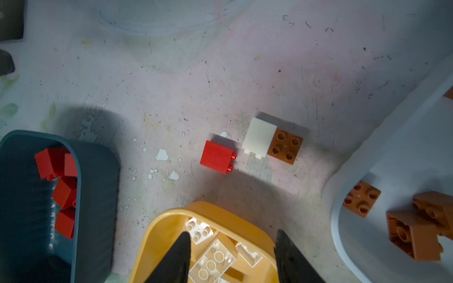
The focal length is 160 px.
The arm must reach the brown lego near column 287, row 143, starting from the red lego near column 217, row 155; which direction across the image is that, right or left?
right

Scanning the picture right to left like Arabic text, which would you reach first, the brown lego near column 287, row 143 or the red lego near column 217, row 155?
the brown lego

